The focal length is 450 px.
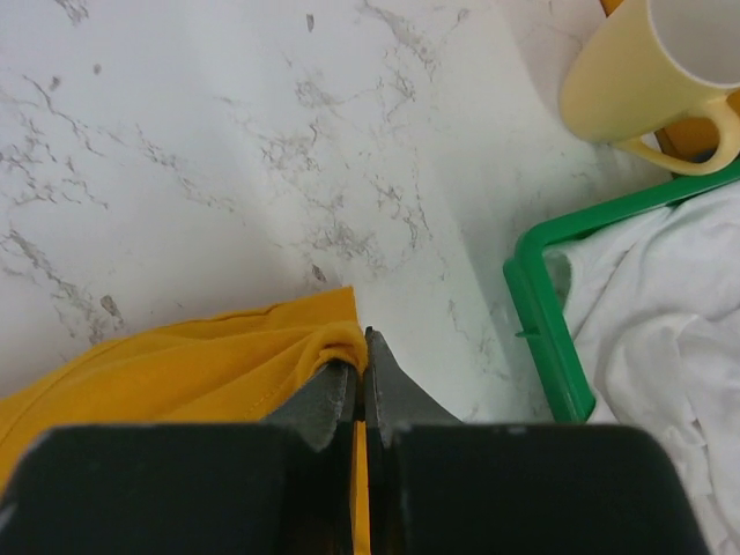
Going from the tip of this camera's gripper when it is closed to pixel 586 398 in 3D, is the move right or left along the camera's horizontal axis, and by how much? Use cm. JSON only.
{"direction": "right", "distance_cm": 12.3}

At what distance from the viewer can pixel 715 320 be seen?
1.005 feet

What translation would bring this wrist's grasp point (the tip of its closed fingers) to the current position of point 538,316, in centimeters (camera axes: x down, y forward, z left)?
(0.1, 10.6, -9.8)

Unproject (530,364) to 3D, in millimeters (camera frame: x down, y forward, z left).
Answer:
(59, 308, -111)

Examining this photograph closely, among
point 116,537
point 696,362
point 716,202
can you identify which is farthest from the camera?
point 716,202

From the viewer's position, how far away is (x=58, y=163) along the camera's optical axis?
27.7cm

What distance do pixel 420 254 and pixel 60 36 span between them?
10.62 inches

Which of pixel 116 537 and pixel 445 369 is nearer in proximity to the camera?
pixel 116 537

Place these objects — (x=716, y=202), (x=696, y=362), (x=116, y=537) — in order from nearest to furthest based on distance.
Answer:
(x=116, y=537), (x=696, y=362), (x=716, y=202)

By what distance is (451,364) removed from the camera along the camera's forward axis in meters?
0.300

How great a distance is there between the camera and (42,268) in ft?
0.884

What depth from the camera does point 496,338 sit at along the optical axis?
30.7 cm

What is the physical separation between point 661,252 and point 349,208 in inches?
8.63

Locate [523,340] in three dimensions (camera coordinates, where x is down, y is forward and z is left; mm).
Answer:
(43, 309, -107)

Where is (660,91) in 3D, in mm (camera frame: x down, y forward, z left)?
(-103, 248, -162)

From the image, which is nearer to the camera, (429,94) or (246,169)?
(246,169)

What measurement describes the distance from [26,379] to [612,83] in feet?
1.279

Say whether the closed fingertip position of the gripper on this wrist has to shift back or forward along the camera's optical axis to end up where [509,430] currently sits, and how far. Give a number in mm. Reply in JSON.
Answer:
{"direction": "back", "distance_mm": 115}

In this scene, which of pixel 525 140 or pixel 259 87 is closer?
pixel 259 87

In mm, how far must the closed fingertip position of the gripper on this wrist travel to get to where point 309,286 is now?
148

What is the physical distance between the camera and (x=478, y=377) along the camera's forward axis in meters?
0.302

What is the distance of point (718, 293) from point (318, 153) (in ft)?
0.963

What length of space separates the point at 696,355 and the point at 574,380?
0.325ft

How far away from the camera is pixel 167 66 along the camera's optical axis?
29.3cm

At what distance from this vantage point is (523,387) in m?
0.306

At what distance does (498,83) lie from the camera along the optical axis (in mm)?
327

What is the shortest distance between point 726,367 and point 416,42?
0.295m
